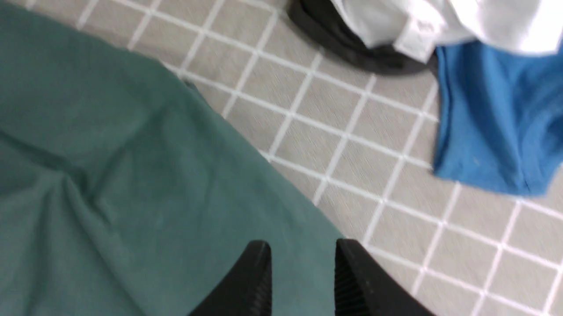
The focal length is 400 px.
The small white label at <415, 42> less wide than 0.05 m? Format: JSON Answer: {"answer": true}
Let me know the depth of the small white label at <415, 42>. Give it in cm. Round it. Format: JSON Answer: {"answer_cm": 26}
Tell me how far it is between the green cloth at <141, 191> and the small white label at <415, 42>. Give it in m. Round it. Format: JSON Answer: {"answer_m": 0.22}
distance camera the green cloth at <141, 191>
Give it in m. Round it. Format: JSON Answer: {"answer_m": 0.29}
